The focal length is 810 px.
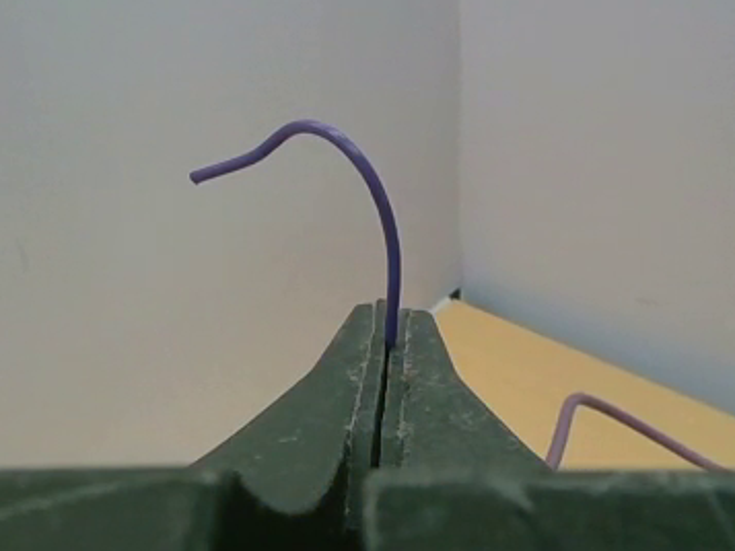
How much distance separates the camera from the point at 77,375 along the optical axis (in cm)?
68.6

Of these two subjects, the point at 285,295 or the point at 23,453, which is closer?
the point at 23,453

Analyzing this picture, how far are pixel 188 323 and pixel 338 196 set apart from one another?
210 millimetres

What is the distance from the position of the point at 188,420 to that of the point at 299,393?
0.730m

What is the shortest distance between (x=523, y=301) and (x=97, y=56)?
624 millimetres

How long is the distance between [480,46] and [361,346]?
842 mm

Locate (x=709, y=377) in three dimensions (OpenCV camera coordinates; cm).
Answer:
(38.8, 11.6, 89.4)

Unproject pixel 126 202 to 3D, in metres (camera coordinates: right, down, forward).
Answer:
(-0.193, -0.060, 0.661)

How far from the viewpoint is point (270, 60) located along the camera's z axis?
0.723 metres

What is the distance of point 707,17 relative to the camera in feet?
2.362

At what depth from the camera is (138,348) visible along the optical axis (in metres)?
0.727

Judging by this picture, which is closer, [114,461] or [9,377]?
[9,377]

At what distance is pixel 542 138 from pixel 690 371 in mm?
317

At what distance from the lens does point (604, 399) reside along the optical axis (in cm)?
89.8

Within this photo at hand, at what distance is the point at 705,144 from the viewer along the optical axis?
30.59 inches

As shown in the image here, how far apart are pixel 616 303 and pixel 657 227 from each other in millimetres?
120

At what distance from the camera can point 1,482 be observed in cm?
3.6

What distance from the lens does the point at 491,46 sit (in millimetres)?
893

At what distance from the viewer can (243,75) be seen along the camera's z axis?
707 millimetres

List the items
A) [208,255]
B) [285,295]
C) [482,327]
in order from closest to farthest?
[208,255] < [285,295] < [482,327]

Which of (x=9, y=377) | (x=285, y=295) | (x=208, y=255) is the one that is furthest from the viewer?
(x=285, y=295)

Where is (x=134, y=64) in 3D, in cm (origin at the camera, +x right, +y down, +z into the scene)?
(-17.8, -16.3, 62.4)

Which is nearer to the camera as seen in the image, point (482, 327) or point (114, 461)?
point (114, 461)
